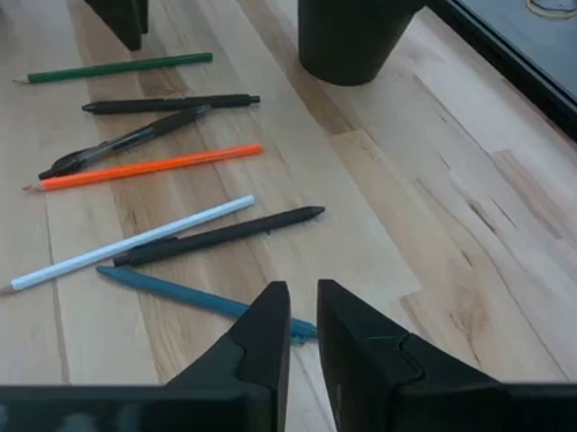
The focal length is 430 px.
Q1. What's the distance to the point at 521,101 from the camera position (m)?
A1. 0.436

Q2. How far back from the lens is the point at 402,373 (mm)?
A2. 62

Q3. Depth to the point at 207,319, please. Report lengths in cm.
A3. 25.1

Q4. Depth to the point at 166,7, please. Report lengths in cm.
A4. 44.8

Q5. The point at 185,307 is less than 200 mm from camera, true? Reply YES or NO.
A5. NO

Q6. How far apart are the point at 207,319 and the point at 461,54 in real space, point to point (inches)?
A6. 15.9

